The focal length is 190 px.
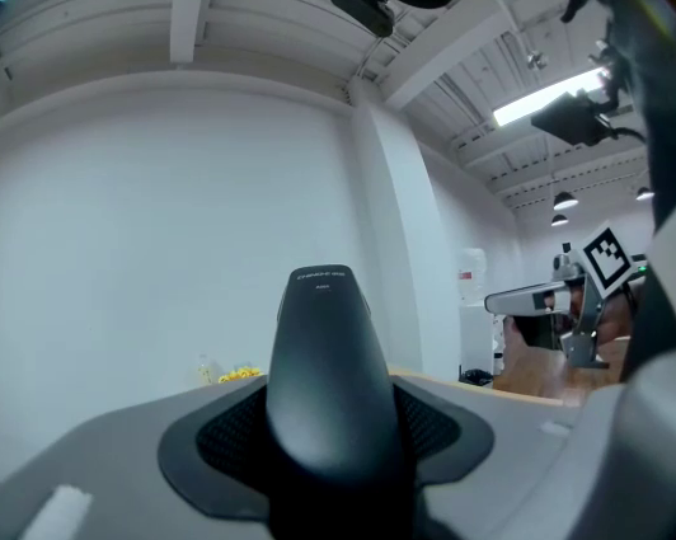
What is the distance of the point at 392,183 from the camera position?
1165mm

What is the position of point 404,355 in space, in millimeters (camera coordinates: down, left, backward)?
(545, -437, -1133)

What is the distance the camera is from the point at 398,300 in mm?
1186

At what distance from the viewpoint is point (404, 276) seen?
1144 millimetres

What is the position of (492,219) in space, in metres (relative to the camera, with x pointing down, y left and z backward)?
(-0.857, -2.451, -2.587)

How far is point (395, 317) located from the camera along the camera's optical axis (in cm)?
120.1

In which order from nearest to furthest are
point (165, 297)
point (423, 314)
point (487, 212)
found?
point (165, 297)
point (423, 314)
point (487, 212)

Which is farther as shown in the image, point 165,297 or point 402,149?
point 402,149

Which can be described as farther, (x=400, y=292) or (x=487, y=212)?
(x=487, y=212)

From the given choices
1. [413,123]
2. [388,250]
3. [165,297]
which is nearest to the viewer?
[165,297]

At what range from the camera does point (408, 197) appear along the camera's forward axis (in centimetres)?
120.9

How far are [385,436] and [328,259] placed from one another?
1.027m

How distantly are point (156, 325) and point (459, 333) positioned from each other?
1817 mm

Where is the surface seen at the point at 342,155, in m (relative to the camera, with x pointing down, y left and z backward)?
(-0.813, -0.035, -1.272)

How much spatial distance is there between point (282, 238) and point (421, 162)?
1253mm

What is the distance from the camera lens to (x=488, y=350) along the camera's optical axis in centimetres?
129.9

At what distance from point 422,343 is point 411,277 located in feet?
1.333

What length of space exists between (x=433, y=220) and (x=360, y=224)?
0.552 m

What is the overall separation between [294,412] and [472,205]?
2951mm

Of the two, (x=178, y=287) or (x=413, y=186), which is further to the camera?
(x=413, y=186)

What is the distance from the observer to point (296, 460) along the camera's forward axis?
0.056 meters

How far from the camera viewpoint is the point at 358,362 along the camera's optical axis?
0.299 ft

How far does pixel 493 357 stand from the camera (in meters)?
1.292
